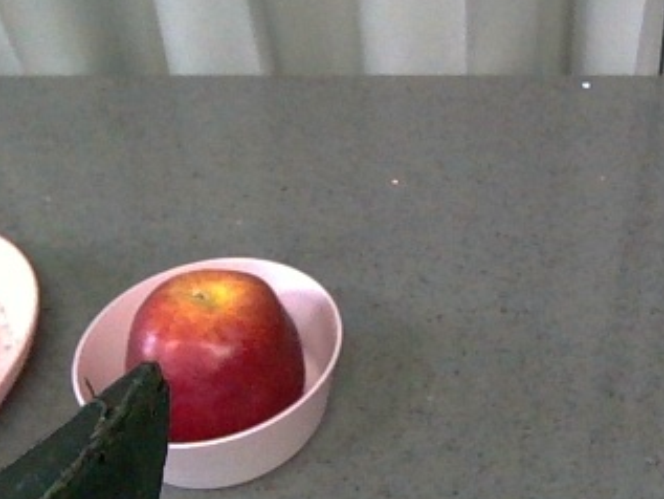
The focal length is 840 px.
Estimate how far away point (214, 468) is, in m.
0.35
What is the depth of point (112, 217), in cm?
54.9
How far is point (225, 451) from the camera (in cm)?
34.7
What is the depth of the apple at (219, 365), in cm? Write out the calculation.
Real size ≈ 7.4 cm
Endpoints: (174, 275), (249, 425)
Apparent size = sqrt((249 - 174)^2 + (425 - 275)^2) = 168 px
Distance from the camera = focal length * real size / apparent size = 840 * 7.4 / 168 = 37.0 cm
